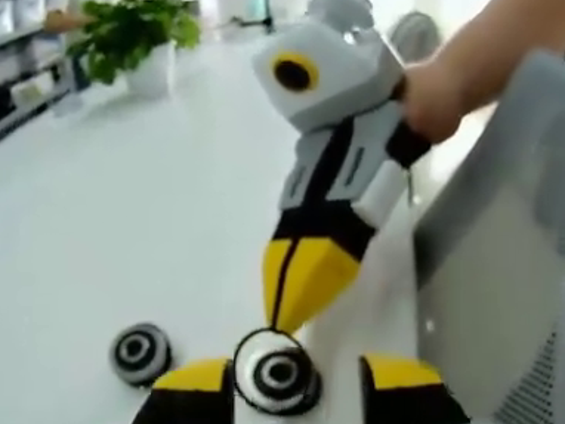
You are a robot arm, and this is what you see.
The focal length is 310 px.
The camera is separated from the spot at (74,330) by 7.9 inches.
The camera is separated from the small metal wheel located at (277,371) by 6.2 inches.
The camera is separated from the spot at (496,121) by 7.5 inches.
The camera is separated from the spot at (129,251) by 10.7 inches.
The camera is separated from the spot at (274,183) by 13.3 inches.
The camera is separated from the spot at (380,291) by 8.5 inches.
